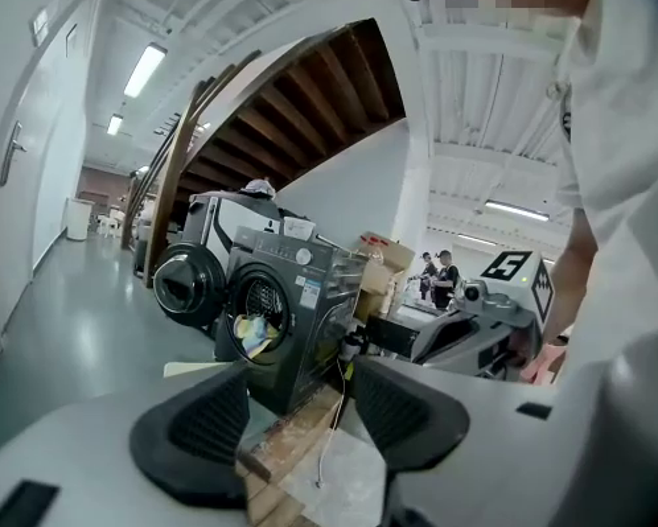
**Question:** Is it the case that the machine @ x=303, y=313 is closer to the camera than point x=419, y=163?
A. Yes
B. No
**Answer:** A

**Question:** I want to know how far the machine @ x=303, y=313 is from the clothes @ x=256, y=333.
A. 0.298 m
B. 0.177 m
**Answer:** A

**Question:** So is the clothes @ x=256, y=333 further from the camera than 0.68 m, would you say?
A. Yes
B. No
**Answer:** A

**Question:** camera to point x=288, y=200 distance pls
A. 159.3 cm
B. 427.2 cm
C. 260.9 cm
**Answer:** C

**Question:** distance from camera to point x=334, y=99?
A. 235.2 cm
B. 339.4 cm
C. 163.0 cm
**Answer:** C

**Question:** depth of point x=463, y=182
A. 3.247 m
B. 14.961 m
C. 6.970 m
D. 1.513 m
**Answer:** A

